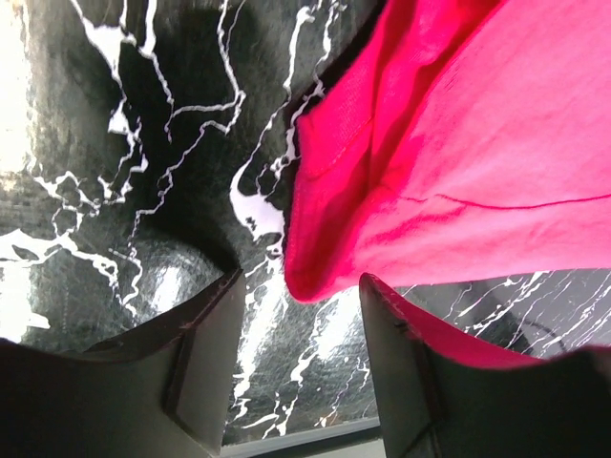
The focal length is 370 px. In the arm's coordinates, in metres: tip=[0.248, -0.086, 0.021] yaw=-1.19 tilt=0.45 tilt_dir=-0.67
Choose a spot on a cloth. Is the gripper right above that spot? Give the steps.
Cloth: at (456, 159)
Spot straight below the gripper: (302, 280)
Gap right in the picture ≈ 0.056 m
Gap up in the picture ≈ 0.046 m
Picture right, in the arm's axes = (cos(yaw), sin(yaw)) = (cos(-1.19), sin(-1.19)) = (0.372, -0.928)
Picture up, in the arm's axes = (-sin(yaw), cos(yaw)) = (0.928, 0.372)
Move = gap right × picture right + gap up × picture up = 0.056 × (0.372, -0.928) + 0.046 × (0.928, 0.372) = (0.064, -0.035) m
Goal = tip + move = (0.248, -0.086) + (0.064, -0.035) = (0.312, -0.121) m
Length of the move = √(0.064² + (-0.035)²) = 0.073 m
Lined up (within 0.02 m)? 0.073 ≥ 0.02, so no
